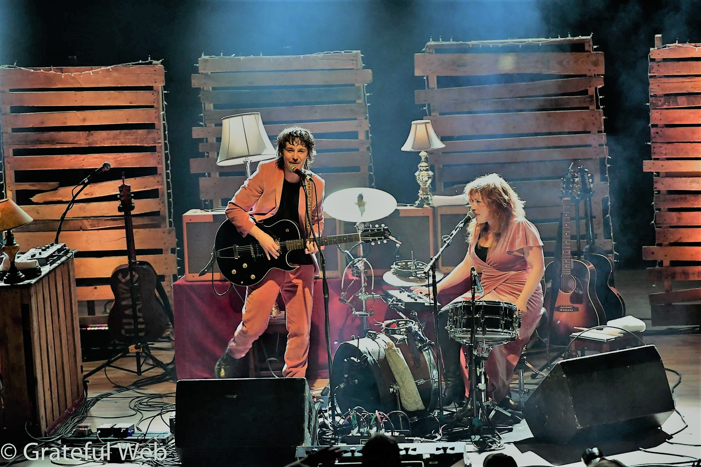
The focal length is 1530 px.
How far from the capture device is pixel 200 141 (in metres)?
17.0

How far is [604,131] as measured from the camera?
18328 mm

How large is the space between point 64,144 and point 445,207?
181 inches

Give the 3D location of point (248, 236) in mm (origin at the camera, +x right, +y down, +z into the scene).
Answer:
(-773, 21, 11602)

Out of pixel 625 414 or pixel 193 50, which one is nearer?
pixel 625 414

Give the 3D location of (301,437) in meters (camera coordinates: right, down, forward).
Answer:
(-0.28, 1.16, 8.73)

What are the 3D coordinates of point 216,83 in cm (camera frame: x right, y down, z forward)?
(-136, -152, 1552)

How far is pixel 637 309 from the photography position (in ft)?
53.2

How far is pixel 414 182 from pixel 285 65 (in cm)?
252

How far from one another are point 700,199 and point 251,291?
550cm

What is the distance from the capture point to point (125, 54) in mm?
16609

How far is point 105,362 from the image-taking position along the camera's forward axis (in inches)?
546

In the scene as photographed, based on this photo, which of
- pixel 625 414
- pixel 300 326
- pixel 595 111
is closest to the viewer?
pixel 625 414

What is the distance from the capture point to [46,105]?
15.7 m

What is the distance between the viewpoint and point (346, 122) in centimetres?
1552

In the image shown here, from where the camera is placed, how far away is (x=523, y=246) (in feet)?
36.4

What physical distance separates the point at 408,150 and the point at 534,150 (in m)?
2.07

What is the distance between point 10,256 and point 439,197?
14.7 feet

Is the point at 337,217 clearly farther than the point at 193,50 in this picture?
No

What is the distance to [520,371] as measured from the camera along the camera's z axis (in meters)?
11.9

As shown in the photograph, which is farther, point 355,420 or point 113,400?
point 113,400

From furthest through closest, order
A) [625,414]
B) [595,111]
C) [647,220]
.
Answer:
1. [647,220]
2. [595,111]
3. [625,414]

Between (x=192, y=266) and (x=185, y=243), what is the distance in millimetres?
212
